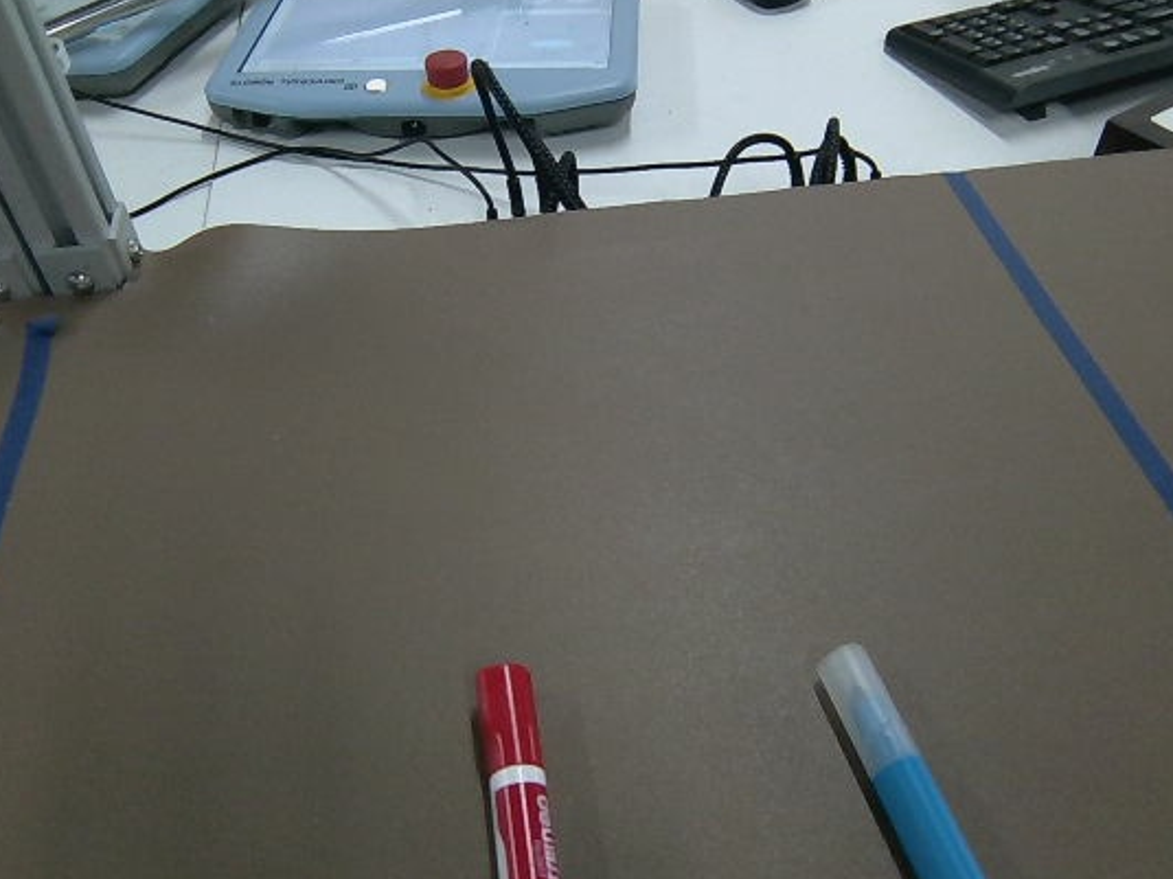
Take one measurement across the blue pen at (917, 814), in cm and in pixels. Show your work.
Physical span ≈ 1.4 cm
Opposite edges: (894, 827), (943, 801)
Apparent span = √((943 − 894)² + (827 − 801)²) = 55 px
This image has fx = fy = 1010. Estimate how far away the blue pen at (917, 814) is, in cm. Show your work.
Depth = focal length × physical span / apparent span = 1010 × 1.4 / 55 = 25.7 cm
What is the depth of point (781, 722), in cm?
29.0
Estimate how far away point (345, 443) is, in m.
0.368
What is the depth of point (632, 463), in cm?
35.8
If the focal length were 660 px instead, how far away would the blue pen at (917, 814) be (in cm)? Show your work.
Depth = focal length × physical span / apparent span = 660 × 1.4 / 55 = 16.8 cm
